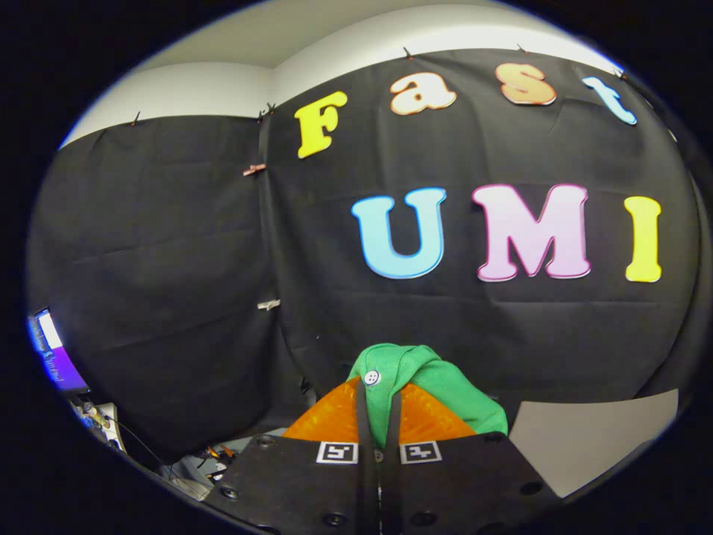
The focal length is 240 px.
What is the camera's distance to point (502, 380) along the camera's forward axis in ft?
2.120

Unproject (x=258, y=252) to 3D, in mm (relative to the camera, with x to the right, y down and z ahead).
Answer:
(-464, -85, 1088)

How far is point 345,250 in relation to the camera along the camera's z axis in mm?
901

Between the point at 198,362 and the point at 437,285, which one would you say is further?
the point at 198,362

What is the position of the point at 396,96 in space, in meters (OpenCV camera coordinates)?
(0.124, -0.729, 0.677)

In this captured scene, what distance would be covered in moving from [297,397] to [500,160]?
5.119 ft

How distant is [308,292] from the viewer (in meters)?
1.041

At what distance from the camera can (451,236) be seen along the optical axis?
2.252ft

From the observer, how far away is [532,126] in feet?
1.527

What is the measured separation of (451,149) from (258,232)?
2.998 feet

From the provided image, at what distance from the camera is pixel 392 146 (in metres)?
0.731

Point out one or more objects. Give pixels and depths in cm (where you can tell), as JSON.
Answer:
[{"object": "lit monitor", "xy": [53, 357]}, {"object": "green garment", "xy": [447, 391]}, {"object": "white button", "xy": [370, 377]}, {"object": "black cloth wall", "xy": [183, 282], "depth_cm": 81.8}]

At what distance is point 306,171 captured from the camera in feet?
3.089

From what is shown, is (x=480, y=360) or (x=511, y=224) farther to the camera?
(x=480, y=360)

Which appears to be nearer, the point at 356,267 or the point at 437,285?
the point at 437,285

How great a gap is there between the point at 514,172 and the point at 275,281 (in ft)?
3.550

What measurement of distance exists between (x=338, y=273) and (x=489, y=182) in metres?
0.647

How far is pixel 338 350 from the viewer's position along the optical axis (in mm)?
1018
